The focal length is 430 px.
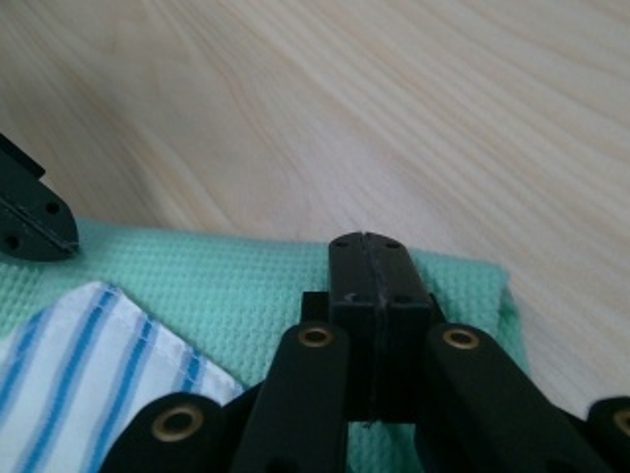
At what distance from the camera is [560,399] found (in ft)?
0.362

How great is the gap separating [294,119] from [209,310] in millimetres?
79

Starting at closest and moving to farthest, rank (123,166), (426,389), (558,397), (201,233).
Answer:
(426,389) → (558,397) → (201,233) → (123,166)

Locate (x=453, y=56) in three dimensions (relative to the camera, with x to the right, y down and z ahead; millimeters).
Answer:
(55, -71, 167)

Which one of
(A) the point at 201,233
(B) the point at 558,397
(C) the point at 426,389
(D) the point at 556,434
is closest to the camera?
(D) the point at 556,434

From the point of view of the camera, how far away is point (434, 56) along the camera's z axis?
168 mm

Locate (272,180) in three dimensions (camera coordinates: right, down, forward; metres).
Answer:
(-0.015, -0.019, 0.149)

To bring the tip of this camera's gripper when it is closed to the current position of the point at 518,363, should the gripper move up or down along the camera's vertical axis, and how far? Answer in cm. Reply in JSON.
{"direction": "down", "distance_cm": 2.8}

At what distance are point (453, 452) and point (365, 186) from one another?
0.318 ft

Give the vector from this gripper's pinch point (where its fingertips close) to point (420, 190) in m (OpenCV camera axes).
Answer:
(0.025, -0.022, 0.029)

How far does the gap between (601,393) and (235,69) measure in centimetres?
16.6

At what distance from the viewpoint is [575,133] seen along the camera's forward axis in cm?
14.6

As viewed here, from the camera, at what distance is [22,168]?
113 mm

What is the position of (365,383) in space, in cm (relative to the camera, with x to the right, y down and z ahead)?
(0.9, 2.6, 7.5)

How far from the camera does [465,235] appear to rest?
0.436ft

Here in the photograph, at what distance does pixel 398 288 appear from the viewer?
0.077 metres

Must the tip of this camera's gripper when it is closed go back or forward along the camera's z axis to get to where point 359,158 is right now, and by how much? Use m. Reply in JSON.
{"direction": "forward", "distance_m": 0.037}

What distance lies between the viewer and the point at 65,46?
0.193 meters

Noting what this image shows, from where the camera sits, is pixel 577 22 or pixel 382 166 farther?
pixel 577 22

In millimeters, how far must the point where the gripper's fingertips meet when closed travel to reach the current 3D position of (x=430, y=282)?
23

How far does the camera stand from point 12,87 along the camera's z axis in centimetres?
18.4

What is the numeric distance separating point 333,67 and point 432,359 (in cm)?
13.6

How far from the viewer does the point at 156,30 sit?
19.1 cm

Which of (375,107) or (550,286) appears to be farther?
(375,107)

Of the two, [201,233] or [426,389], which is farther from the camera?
[201,233]

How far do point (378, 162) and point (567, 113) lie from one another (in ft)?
0.231
